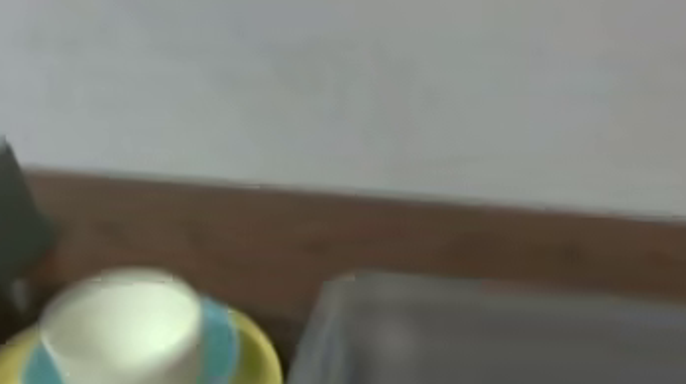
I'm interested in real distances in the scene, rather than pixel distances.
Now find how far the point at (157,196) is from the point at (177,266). 13.9 cm
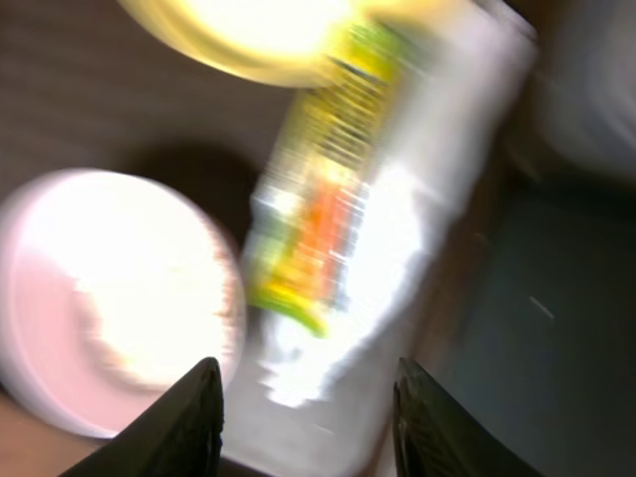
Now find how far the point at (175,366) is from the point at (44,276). 8.4 cm
